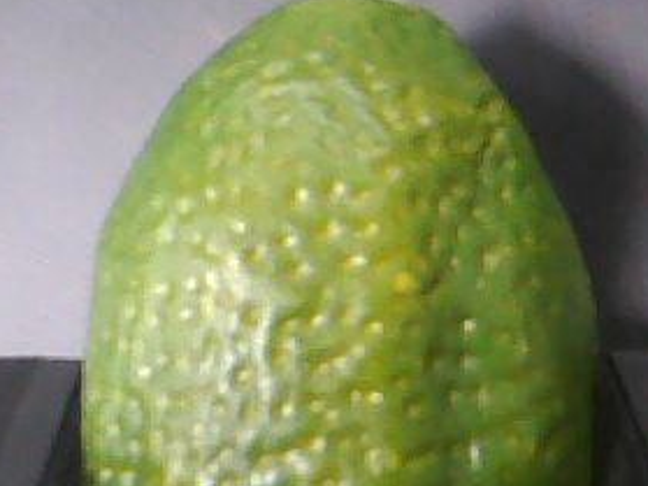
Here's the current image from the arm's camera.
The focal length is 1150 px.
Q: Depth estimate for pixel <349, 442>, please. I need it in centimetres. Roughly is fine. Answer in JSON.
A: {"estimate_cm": 11}
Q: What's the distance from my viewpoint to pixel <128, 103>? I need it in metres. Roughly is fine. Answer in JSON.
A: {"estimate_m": 0.18}
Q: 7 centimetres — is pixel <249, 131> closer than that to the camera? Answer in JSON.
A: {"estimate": false}
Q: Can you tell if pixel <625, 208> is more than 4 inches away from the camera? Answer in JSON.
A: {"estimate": true}
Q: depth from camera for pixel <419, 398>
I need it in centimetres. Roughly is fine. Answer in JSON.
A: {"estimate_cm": 11}
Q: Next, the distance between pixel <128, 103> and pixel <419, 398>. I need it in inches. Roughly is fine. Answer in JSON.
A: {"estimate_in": 3}
